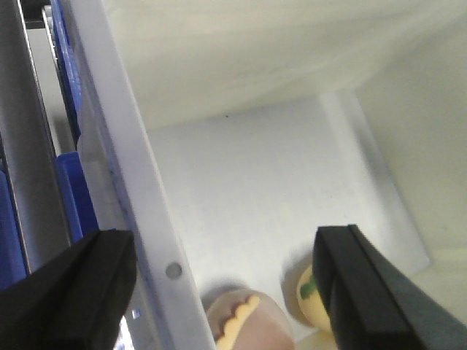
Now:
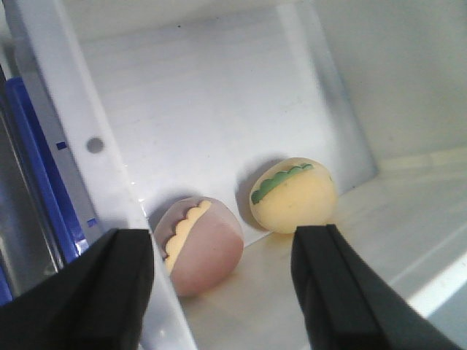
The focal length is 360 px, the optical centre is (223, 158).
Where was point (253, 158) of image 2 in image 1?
[299, 245]
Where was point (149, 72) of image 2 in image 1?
[198, 159]
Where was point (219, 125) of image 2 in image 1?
[264, 211]
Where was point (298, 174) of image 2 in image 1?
hidden
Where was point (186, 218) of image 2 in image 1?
[234, 316]
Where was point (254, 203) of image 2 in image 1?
[303, 298]
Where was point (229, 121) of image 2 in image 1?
[274, 206]
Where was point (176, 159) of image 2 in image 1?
[222, 246]
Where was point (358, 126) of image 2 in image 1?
[407, 211]
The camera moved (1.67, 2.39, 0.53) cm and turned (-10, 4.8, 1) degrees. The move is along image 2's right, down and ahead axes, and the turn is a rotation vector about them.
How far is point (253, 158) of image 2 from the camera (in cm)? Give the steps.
In image 1: (299, 245)
Lens distortion: small
Corrected for the turn = (299, 245) rotated by (10, -4.8, -1) degrees = (267, 179)
Parallax in y = 179 - 158 = 21 px
Pixels from centre = 179 - 158 = 21 px
Depth = (focal length * move down - pixels from centre * move ahead) / parallax = (360 * 2.39 - 21 * 0.53) / 21 = (860.4 - 11.13) / 21 = 849.27 / 21 = 40.4 cm
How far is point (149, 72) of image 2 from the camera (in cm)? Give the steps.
In image 1: (198, 159)
Lens distortion: small
Corrected for the turn = (198, 159) rotated by (10, -4.8, -1) degrees = (166, 96)
Parallax in y = 96 - 72 = 24 px
Pixels from centre = 96 - 158 = -62 px
Depth = (focal length * move down - pixels from centre * move ahead) / parallax = (360 * 2.39 - (-62) * 0.53) / 24 = (860.4 - (-32.86)) / 24 = 893.26 / 24 = 37.2 cm
